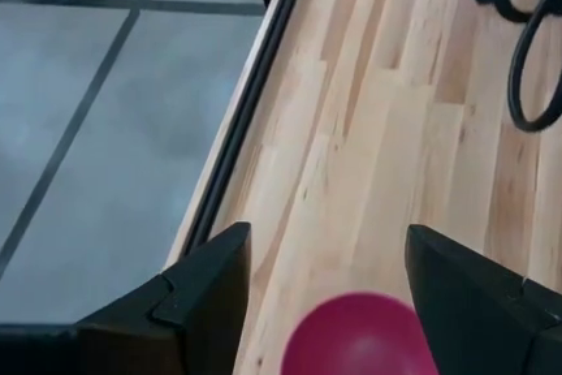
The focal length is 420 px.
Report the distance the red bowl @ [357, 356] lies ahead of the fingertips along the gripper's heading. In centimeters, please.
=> 22.5 cm
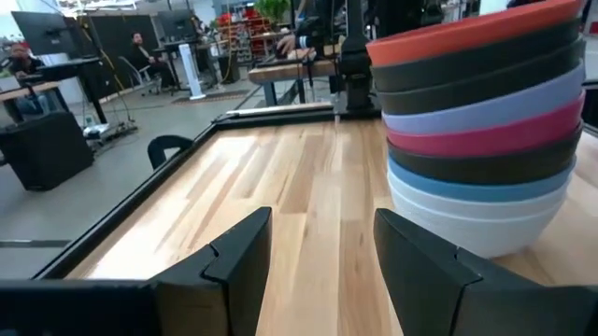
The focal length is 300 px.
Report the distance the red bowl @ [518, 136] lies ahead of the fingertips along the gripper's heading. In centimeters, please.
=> 9.2 cm
